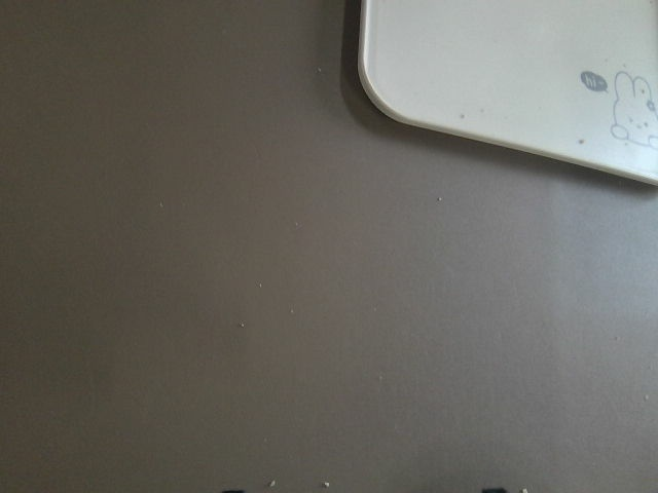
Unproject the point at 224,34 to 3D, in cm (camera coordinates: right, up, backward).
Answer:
(-5.9, 12.1, -26.8)

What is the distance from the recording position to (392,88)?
0.978ft

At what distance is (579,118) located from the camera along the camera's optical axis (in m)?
0.356

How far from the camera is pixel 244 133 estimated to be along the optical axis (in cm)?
26.1

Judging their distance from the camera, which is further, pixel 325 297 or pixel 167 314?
pixel 325 297

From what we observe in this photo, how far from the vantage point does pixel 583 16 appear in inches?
14.94

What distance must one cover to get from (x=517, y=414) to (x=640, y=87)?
11.35 inches

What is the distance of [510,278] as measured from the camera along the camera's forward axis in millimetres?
309

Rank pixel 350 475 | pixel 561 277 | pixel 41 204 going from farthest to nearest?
pixel 561 277 → pixel 350 475 → pixel 41 204

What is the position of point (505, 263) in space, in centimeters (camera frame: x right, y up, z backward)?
(11.4, -0.9, -30.9)

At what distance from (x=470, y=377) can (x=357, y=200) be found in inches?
4.92

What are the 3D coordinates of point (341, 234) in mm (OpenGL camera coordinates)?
(7, 8, -271)

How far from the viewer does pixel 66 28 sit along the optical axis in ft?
0.780

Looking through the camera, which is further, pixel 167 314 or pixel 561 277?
pixel 561 277

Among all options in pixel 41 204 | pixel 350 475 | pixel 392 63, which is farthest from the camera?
pixel 392 63

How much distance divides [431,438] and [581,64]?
0.301 meters

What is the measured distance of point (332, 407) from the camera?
0.826ft

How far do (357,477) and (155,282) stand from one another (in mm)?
144

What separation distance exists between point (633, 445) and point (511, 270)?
0.485ft

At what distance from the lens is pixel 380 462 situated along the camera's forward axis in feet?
0.838

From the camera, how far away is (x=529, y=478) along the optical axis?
0.287 m

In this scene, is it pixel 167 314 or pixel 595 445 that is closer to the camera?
pixel 167 314

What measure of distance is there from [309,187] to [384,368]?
0.109 meters
